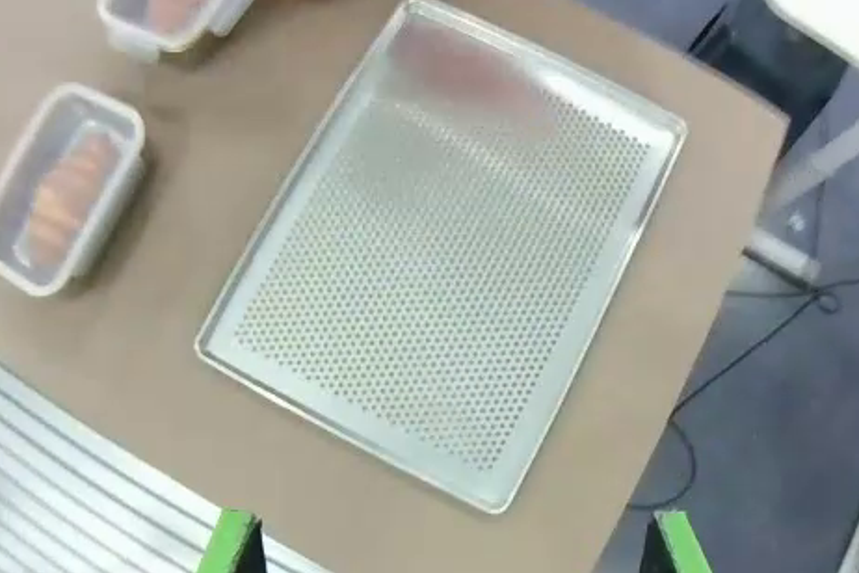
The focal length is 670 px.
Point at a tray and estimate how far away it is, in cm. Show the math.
Pixel: (445, 239)
Edge pixels: (297, 168), (599, 324)
Apparent size = sqrt((599 - 297)^2 + (324 - 168)^2) = 340 px
Real size: about 31.0 cm
Depth = focal length * real size / apparent size = 670 * 31.0 / 340 = 61.1 cm
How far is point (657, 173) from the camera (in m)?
0.609
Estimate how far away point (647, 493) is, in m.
1.453
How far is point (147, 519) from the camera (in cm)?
69.1
